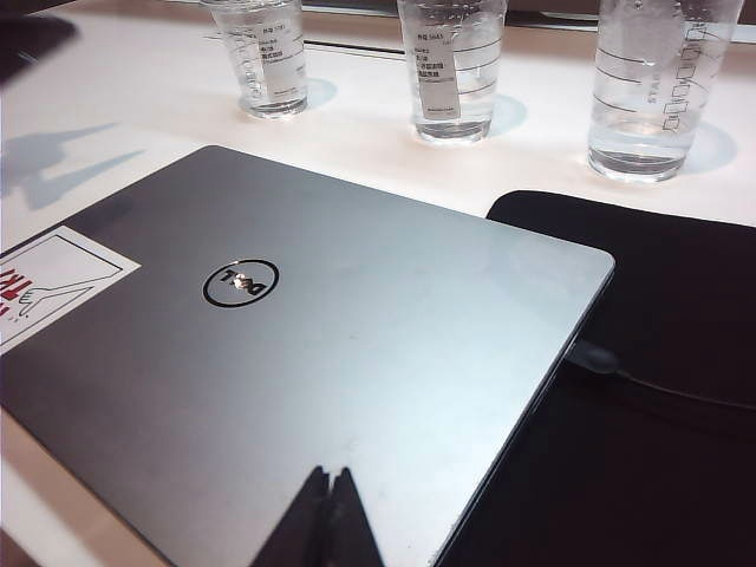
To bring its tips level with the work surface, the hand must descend 106mm.
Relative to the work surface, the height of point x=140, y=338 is 19mm.
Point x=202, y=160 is 22mm above the work surface.
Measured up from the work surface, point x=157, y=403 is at 19mm.
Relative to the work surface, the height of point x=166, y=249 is 20mm.
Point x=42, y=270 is 19mm above the work surface.
